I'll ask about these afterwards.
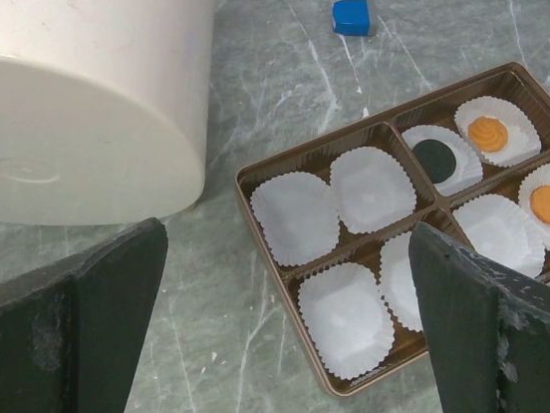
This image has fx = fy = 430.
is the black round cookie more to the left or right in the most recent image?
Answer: right
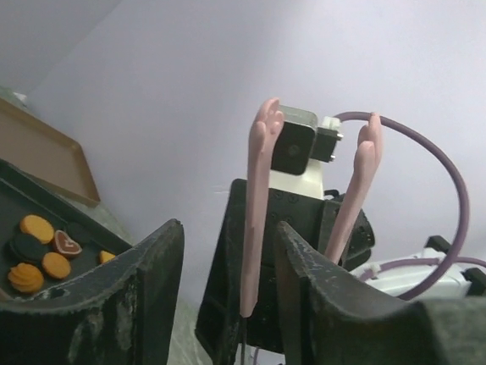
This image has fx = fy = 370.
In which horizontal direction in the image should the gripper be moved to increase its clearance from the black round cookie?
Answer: right
